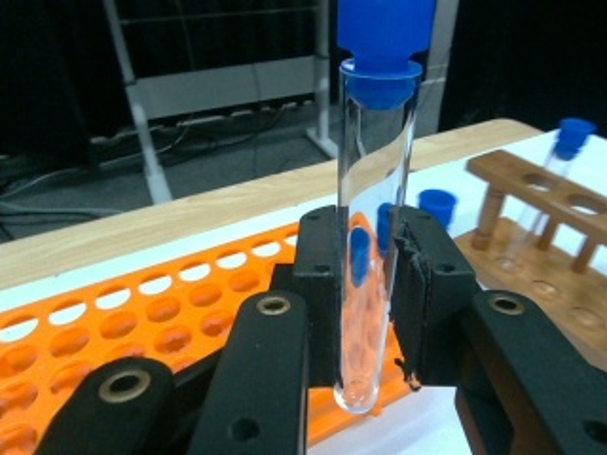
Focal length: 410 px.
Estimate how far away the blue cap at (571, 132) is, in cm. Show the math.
Actual size ~ 2.1 cm
Edge pixels: (557, 153), (581, 120)
Size in the image = sqrt((581 - 557)**2 + (153 - 120)**2) = 41 px
Distance = focal length * actual size / size in the image = 410 * 2.1 / 41 = 21.0 cm
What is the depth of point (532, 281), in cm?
28.4
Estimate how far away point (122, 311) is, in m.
0.215
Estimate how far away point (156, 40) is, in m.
1.713
